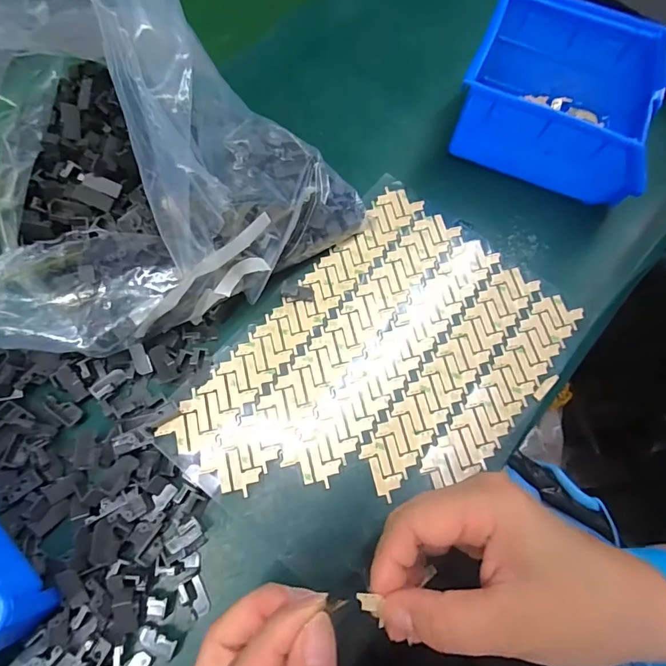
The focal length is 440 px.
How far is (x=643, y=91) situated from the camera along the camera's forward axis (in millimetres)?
329

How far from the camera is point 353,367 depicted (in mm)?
287

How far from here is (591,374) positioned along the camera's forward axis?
2.177ft

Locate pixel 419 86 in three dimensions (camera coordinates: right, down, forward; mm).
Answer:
(68, -196, 350)

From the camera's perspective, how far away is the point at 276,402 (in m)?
0.28

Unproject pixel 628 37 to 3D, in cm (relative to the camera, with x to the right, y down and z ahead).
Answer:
(20.4, -20.5, 30.5)

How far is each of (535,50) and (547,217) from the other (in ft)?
0.43

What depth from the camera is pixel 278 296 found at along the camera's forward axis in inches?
11.82

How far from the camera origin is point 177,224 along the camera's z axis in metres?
0.20

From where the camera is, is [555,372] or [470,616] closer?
[470,616]

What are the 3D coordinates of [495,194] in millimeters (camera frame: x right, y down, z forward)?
(124, -107, 339)

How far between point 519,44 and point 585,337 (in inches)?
9.02

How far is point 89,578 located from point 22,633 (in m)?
0.03

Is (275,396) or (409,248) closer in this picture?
(275,396)

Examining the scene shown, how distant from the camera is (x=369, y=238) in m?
0.32

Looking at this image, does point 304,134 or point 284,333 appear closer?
point 284,333

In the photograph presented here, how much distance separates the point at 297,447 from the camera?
0.881ft

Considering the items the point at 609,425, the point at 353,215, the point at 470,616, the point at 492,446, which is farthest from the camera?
the point at 609,425

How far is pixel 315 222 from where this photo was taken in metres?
0.29

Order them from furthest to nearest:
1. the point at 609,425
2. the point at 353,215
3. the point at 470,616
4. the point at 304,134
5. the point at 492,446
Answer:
the point at 609,425, the point at 304,134, the point at 353,215, the point at 492,446, the point at 470,616

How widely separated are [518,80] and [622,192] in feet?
0.44

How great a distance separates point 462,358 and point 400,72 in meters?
0.24

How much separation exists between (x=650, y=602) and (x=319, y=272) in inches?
9.38
